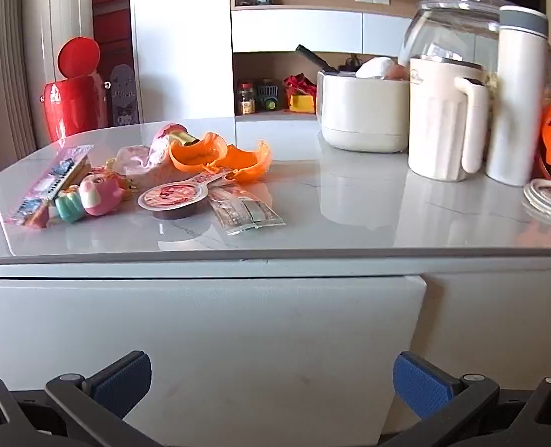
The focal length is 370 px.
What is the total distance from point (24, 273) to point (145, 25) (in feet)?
4.982

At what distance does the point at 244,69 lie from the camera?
5.502ft

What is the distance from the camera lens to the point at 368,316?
26.7 centimetres

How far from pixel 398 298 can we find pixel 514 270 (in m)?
0.110

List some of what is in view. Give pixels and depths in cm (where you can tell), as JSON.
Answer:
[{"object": "clear snack packet", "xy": [246, 214]}, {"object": "pink blister pack", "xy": [49, 186], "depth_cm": 31.1}, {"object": "white bowl", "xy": [364, 111], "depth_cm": 44.7}, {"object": "red-lidded cup", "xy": [174, 201], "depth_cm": 29.9}, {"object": "orange shell", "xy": [216, 156], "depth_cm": 37.7}, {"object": "cream jug", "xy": [441, 119], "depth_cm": 35.4}]

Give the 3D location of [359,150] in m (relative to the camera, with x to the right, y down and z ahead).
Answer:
(0.110, -0.098, 0.477)

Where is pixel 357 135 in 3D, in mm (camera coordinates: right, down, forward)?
(105, -115, 463)

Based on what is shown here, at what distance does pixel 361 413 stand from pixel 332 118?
35.6 centimetres

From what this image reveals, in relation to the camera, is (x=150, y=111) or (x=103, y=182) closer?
(x=103, y=182)

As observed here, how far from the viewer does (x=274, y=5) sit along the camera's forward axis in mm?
1531

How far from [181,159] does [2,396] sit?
0.317m

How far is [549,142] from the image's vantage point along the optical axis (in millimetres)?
350

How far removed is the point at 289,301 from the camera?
26.1 centimetres

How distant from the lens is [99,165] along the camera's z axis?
482 mm

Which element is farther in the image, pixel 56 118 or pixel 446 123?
pixel 56 118

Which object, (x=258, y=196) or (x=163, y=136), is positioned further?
(x=163, y=136)

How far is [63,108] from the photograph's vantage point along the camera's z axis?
3.883ft

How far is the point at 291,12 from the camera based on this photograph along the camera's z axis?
4.633ft
